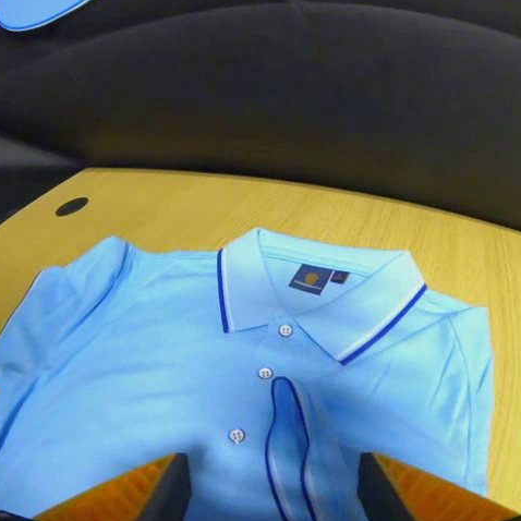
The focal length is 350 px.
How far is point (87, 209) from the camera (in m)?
0.43
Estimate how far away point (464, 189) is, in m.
0.32
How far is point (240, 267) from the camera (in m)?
0.30
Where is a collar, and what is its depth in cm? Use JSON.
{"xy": [348, 322], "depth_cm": 25.0}
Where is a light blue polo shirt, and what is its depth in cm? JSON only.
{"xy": [270, 356], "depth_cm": 23.7}
